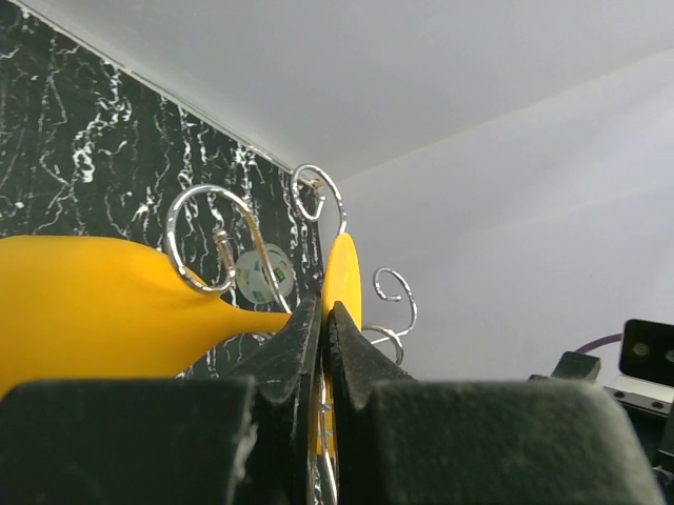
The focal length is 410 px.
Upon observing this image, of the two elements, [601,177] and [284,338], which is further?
[601,177]

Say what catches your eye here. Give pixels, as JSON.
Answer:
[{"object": "yellow wine glass", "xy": [94, 305]}]

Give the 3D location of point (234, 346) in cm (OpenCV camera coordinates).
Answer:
(-14.4, 13.9, 62.4)

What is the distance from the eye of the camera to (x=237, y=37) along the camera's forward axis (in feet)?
1.985

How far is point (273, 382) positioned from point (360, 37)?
26.50 inches

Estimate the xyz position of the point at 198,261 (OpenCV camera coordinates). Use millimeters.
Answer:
(-193, 9, 610)

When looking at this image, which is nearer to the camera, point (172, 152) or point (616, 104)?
point (172, 152)

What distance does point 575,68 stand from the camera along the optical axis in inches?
29.15

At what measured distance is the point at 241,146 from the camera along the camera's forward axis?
788mm

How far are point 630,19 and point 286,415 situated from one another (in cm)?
87.7

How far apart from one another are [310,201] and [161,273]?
795 millimetres

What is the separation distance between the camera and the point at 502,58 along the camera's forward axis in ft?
2.321

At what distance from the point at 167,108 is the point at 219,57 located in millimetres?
114

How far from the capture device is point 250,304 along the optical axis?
68.1cm

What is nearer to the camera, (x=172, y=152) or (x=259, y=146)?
(x=172, y=152)

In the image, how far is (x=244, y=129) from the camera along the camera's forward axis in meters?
0.791

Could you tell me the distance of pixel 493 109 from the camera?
0.827m

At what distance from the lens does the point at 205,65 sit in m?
0.641
